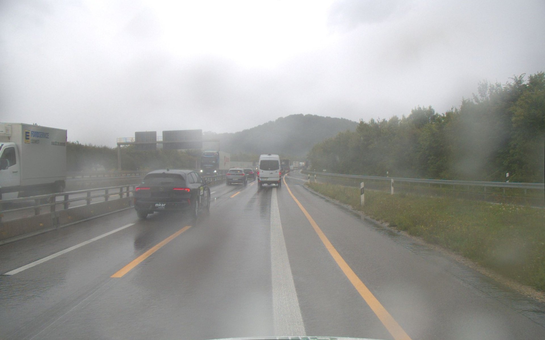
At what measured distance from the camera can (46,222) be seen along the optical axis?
34.9ft

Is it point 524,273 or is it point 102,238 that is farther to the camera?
point 102,238

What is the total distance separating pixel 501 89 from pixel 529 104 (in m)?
5.73

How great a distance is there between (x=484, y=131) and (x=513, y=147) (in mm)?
3149

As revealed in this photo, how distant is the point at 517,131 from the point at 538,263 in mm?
30665

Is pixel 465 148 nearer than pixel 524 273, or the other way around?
pixel 524 273

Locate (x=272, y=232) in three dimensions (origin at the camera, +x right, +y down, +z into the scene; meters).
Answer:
(-0.11, 1.48, 10.90)

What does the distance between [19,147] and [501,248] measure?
16.2 metres

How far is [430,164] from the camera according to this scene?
4621 centimetres

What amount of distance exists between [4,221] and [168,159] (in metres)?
4.48

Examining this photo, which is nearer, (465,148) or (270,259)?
(270,259)

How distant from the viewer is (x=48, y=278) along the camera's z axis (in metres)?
11.6

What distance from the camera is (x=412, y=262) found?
24.7 feet

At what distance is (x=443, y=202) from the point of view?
1980 centimetres

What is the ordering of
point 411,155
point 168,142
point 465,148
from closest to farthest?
point 168,142 → point 465,148 → point 411,155

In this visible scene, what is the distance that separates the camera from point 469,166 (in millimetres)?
40454

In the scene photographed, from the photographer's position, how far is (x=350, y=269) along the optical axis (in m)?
7.12

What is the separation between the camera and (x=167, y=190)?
41.3 feet

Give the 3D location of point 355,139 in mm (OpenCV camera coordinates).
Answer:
(11527, -3889, 67096)

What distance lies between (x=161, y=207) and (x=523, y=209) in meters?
12.1

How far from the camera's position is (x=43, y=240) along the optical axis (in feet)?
33.3

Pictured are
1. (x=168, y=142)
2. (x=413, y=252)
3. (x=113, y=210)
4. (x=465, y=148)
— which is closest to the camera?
(x=413, y=252)

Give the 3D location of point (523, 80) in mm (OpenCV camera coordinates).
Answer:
(19621, -6552, 36447)
